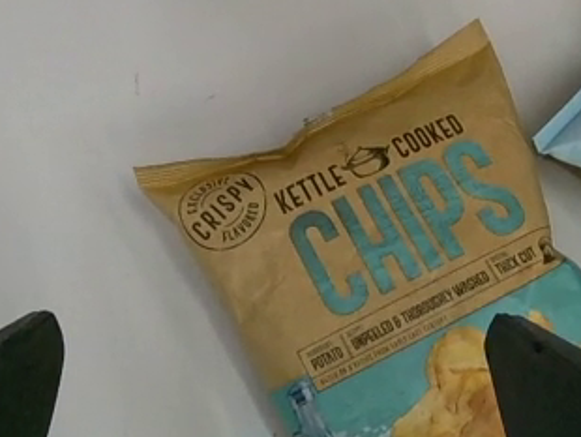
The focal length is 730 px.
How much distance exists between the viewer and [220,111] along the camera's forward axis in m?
0.45

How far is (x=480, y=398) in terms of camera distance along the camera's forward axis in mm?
336

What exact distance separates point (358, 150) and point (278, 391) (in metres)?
0.13

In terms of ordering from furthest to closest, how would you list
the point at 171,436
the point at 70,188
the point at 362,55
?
the point at 362,55 → the point at 70,188 → the point at 171,436

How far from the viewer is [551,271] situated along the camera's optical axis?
0.35 m

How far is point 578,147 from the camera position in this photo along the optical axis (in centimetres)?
39.5

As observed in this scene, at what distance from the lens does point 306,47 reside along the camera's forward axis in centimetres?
46.6

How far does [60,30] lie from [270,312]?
23.3cm

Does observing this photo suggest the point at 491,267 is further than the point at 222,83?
No

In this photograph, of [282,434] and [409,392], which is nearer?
[409,392]

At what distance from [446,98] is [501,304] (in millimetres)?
114

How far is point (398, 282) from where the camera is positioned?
349 millimetres

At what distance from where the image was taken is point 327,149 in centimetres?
37.3

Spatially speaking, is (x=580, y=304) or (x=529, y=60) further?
(x=529, y=60)

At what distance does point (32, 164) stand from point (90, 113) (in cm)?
4.6

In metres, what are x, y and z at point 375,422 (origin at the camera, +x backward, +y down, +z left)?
(-0.336, 0.095, -0.039)

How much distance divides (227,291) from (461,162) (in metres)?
0.13

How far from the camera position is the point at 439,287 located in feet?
1.14

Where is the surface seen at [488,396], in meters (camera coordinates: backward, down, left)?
(-0.336, 0.083, -0.092)

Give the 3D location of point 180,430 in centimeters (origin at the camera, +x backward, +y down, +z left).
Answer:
(-38.2, 11.2, 5.8)

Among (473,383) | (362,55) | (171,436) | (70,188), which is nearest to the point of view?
(473,383)

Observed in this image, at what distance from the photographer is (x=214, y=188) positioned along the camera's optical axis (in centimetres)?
37.2

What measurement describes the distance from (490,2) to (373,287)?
24.6cm
